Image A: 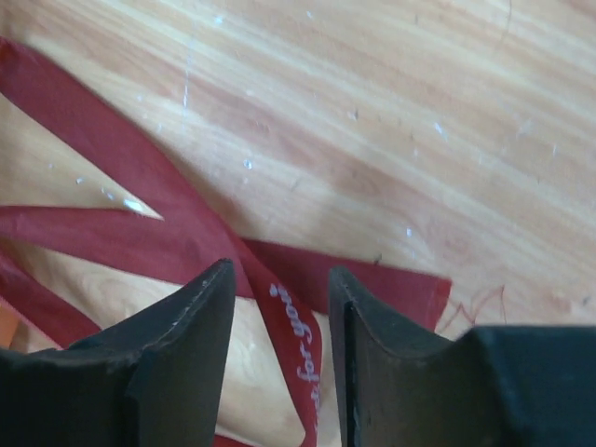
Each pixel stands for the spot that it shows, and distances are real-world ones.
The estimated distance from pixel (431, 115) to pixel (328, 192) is 48 mm.
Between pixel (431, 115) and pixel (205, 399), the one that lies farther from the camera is pixel (431, 115).
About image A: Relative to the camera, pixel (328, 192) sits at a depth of 158 mm.
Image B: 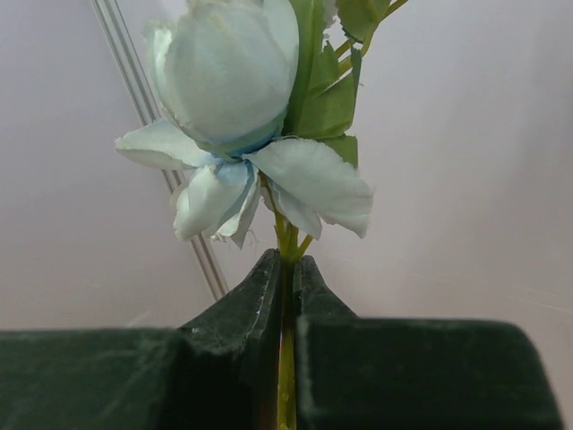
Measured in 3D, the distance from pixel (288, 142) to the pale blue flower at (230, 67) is 24 mm.
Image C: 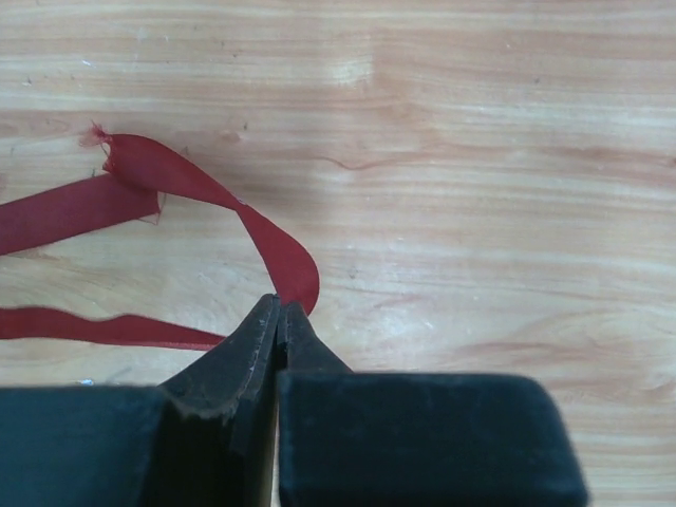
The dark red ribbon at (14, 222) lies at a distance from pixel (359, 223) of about 172 mm.
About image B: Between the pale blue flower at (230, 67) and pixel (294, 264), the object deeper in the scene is pixel (294, 264).
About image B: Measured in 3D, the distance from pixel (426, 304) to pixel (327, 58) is 377 mm.
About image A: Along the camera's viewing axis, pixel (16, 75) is 168 mm out.
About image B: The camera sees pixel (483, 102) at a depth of 291 mm.
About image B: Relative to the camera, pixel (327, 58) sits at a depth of 107 mm.
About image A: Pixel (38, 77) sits 167 mm from the camera.
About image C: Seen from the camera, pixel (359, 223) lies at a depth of 218 mm.
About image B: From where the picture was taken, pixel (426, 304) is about 424 mm away.
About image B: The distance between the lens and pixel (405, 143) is 363 mm.
